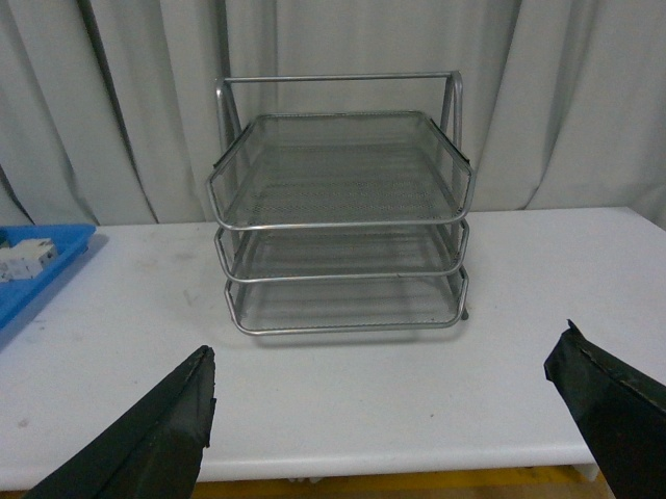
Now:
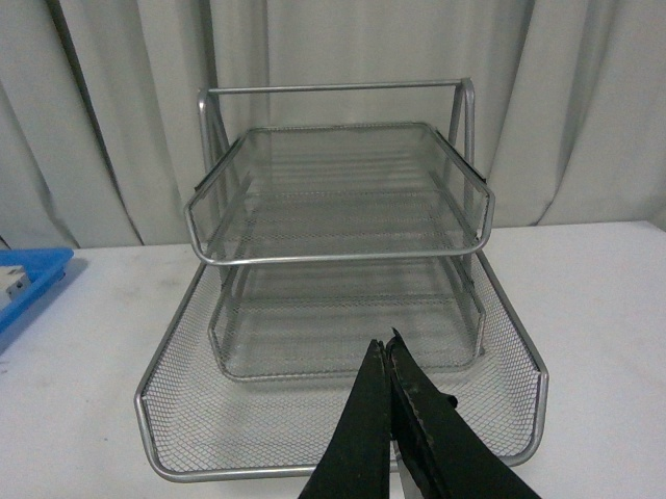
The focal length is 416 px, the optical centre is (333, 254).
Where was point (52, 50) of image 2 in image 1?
[82, 41]
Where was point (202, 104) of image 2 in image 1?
[219, 91]
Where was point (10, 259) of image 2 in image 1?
[35, 234]
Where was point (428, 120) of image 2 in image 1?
[422, 109]
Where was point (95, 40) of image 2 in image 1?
[121, 32]
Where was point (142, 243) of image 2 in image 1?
[157, 222]
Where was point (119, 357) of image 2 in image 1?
[142, 317]
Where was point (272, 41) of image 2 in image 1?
[281, 35]
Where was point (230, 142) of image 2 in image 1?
[242, 127]
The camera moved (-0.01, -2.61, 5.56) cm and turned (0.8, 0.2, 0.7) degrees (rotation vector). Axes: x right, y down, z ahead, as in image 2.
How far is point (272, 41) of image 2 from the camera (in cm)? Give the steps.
In image 1: (281, 35)
Lens distortion: small
Corrected for the turn = (281, 35) rotated by (-0.8, -0.2, -0.7) degrees = (277, 43)
Disparity in x = 277 - 272 = 5 px, too small to triangulate
Depth ≈ 53.4 cm
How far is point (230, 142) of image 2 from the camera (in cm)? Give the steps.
In image 1: (242, 127)
Lens distortion: small
Corrected for the turn = (242, 127) rotated by (-0.8, -0.2, -0.7) degrees = (239, 134)
Disparity in x = 239 - 230 = 9 px, too small to triangulate
Depth ≈ 59.4 cm
